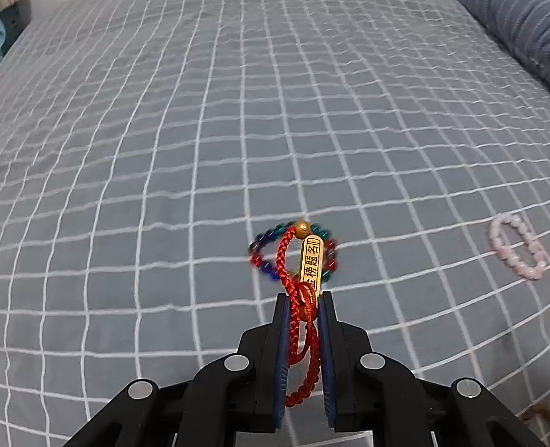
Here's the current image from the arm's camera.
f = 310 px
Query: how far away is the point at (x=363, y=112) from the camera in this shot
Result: Approximately 36.5 cm.
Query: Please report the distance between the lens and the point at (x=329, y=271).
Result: It's about 23.5 cm away.
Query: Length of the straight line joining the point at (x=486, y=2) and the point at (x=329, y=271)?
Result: It's about 95.6 cm.
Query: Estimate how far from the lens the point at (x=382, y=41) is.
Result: Somewhere near 52.6 cm.
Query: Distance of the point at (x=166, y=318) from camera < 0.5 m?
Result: Yes
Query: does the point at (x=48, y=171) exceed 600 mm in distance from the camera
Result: No
